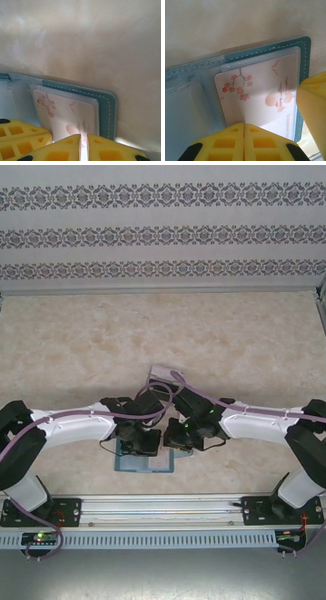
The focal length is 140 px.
The lateral and vertical move bringing the gripper in line with the pale pink blossom-printed card at pixel 63,111 is 0.6 inches left and 0.5 inches up.
The pale pink blossom-printed card at pixel 63,111 lies ahead of the gripper tips, along the gripper axis, by 0.6 inches.
